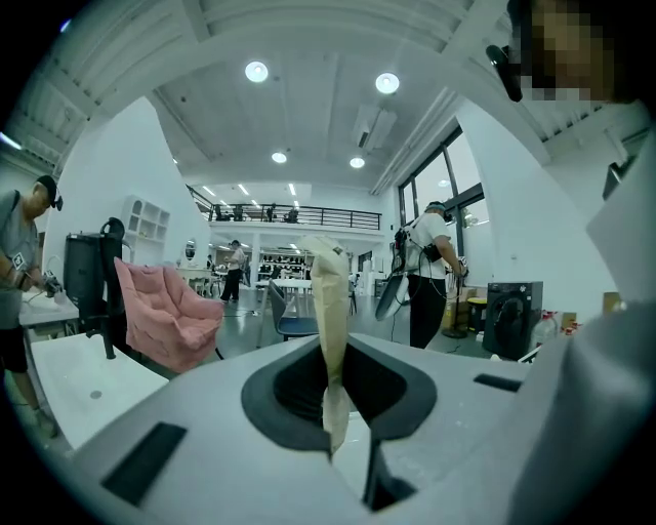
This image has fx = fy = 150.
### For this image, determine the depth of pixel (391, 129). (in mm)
Looking through the camera, pixel (391, 129) is about 3743 mm away.

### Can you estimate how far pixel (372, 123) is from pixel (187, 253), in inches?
The segment joining pixel (187, 253) and pixel (372, 123) has a length of 235.4 in.

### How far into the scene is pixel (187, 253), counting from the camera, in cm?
In camera coordinates, pixel (187, 253) has a depth of 303.0 cm.

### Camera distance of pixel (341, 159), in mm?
The distance from the camera to pixel (341, 159) is 5467 mm.

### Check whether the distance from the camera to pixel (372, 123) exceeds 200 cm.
yep

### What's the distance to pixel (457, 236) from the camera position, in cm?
Pixel (457, 236) lies at roughly 279.1 cm from the camera.

